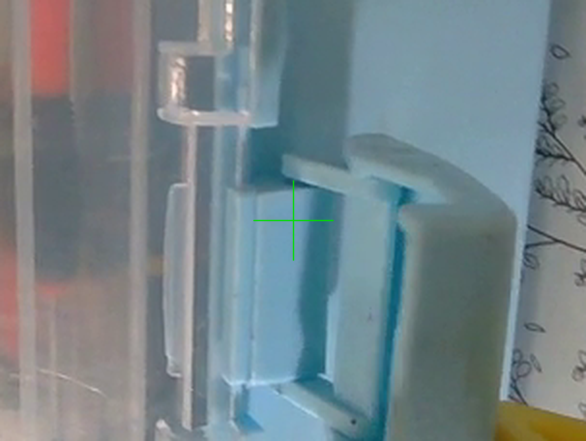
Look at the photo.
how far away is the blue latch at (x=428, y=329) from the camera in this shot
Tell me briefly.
It's 0.077 m away.
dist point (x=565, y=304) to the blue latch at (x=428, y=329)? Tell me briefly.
I'd say 0.103 m.
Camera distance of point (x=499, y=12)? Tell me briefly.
0.134 m from the camera.
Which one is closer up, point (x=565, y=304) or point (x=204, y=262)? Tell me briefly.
Point (x=204, y=262) is the nearer one.
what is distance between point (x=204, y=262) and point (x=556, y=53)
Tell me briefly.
Just about 0.098 m.
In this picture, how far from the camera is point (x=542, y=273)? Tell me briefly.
0.174 m from the camera.
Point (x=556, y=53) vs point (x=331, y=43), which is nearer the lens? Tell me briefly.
Point (x=331, y=43), by the look of it.
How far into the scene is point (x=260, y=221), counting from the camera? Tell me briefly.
Depth: 0.104 m.
